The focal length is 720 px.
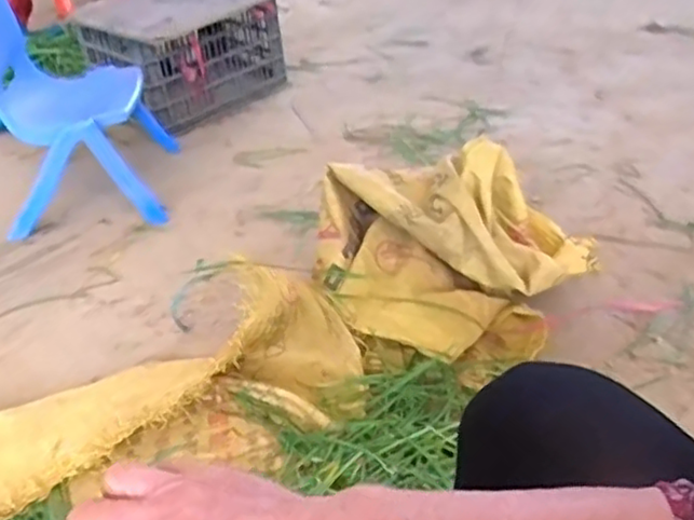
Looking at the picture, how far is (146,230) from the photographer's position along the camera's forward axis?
5.263 ft

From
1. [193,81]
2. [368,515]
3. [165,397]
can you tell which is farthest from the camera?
[193,81]

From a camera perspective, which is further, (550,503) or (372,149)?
(372,149)

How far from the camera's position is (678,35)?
2366 millimetres

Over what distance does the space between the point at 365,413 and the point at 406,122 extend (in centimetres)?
105.6

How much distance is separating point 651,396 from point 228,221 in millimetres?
895

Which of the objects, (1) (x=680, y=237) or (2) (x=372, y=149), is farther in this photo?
(2) (x=372, y=149)

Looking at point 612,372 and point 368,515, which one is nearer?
point 368,515

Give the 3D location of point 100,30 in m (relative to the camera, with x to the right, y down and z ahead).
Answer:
(-0.665, -0.620, 1.924)

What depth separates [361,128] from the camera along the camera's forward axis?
1.916 metres

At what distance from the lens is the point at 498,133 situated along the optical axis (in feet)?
6.301

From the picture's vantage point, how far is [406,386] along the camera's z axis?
112.0 cm

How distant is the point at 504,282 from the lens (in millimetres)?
1195

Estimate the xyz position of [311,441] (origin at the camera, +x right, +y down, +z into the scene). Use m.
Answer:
(-0.053, 0.268, 1.058)

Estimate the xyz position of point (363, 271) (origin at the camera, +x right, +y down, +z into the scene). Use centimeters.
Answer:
(2.7, 1.9, 121.1)

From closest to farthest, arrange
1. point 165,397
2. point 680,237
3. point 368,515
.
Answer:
point 368,515 → point 165,397 → point 680,237

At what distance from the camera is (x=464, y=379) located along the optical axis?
1144 millimetres

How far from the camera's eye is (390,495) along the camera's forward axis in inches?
13.03

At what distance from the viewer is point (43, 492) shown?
1.020 meters

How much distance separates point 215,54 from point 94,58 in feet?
1.138

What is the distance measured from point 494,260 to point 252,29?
4.392 feet

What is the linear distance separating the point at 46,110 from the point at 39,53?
2.837 ft

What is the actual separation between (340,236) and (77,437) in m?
0.534
